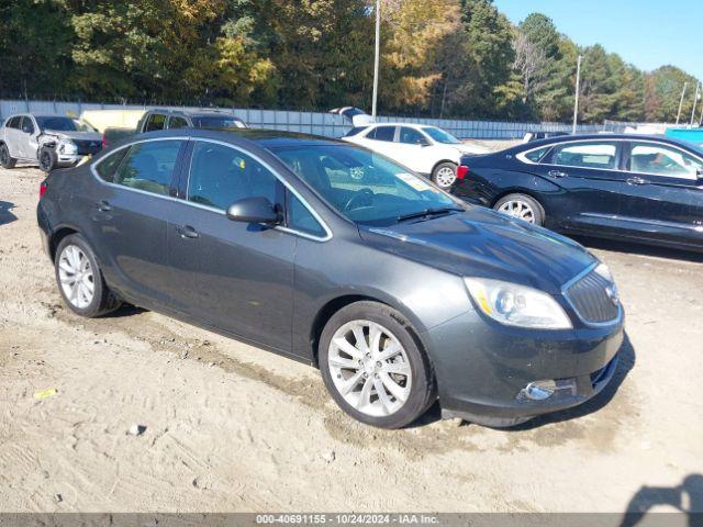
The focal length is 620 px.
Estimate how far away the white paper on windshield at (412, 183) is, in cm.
472.3
